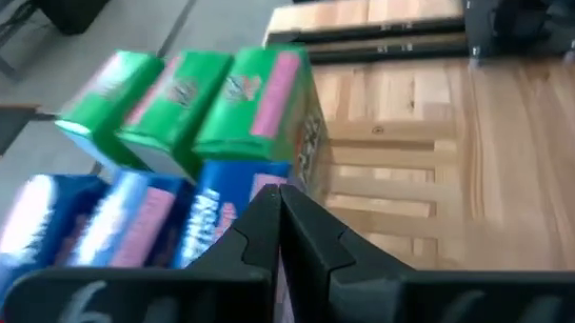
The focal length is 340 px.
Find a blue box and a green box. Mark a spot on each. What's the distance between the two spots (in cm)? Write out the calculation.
Blue box: pixel (57, 198), depth ≈ 16.9 cm
Green box: pixel (93, 114), depth ≈ 20.4 cm
Gap across the image ≈ 4.5 cm
Depth gap = 20.4 - 16.9 = 3.5 cm
Total distance = √(gap across the image² + depth gap²) = √(4.5² + 3.5²) = 5.7 cm
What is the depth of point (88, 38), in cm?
280.9
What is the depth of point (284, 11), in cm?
68.2
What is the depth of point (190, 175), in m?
0.187
